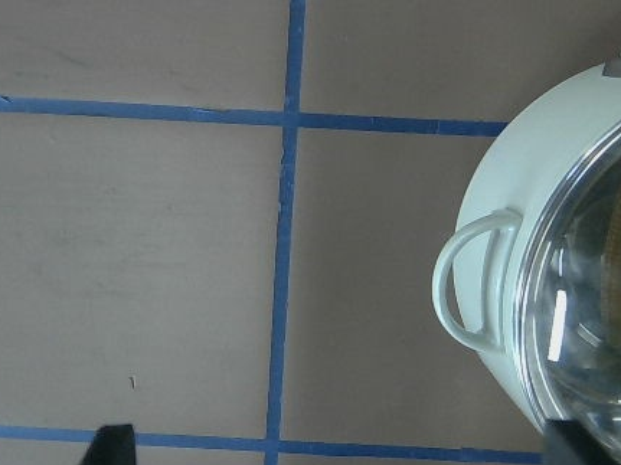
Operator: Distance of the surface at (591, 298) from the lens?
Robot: 43.1 cm, roughly.
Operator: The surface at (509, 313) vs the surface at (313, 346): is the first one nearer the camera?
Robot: Yes.
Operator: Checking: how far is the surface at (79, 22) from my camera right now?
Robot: Maybe 42.0 cm.
